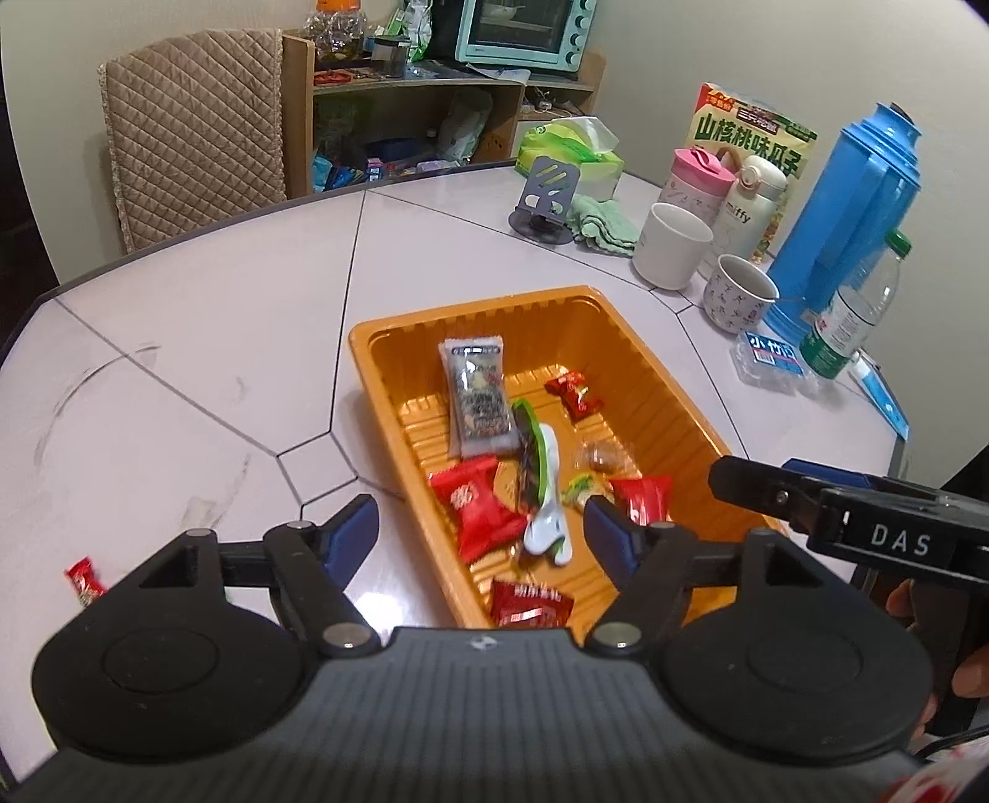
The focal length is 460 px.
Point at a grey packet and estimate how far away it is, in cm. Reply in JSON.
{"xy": [477, 394], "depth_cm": 32.2}
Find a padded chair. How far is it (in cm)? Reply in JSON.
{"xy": [191, 153], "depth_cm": 79.4}
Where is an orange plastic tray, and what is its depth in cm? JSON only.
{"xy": [378, 383], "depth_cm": 27.7}
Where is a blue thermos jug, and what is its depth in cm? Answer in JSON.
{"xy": [847, 217], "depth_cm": 36.7}
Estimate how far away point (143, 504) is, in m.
0.26
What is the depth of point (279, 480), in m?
0.29
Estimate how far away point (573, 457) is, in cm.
34.7
